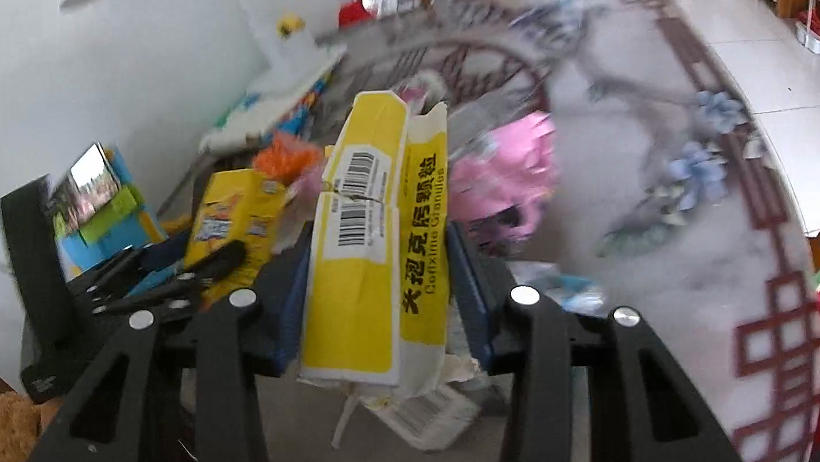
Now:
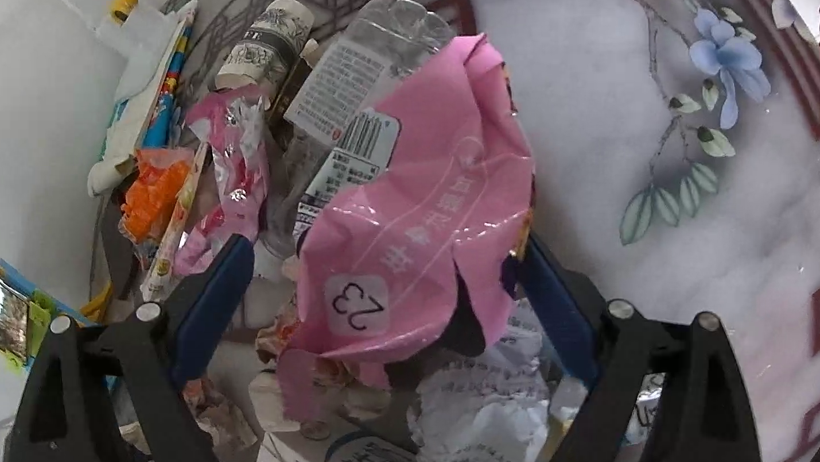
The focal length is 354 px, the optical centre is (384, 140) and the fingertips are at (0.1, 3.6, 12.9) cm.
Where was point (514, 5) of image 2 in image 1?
[574, 119]
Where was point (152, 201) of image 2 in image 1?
[283, 164]
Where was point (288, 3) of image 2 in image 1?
[432, 77]
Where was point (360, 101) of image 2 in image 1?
[472, 136]
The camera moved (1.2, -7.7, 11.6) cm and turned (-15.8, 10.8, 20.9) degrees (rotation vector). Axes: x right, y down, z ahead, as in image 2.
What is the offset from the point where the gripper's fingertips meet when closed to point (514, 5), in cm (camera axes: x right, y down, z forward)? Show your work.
Match in image 1: (574, 119)
Lens distortion: too large to triangulate
Estimated depth: about 20.2 cm
Right of the camera: about 8.3 cm
Down from the camera: about -8.5 cm
From the fingertips = (right, down, depth) - fingertips = (8.3, -8.5, 20.2) - (0.1, 3.6, 12.9) = (8.2, -12.1, 7.3) cm
Between the fingers? no
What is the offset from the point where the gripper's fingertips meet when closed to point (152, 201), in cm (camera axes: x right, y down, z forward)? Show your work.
Match in image 1: (283, 164)
Lens distortion: too large to triangulate
Estimated depth: about 26.0 cm
Right of the camera: about -20.4 cm
Down from the camera: about 5.4 cm
From the fingertips = (right, down, depth) - fingertips = (-20.4, 5.4, 26.0) - (0.1, 3.6, 12.9) = (-20.5, 1.8, 13.1) cm
Between the fingers? no
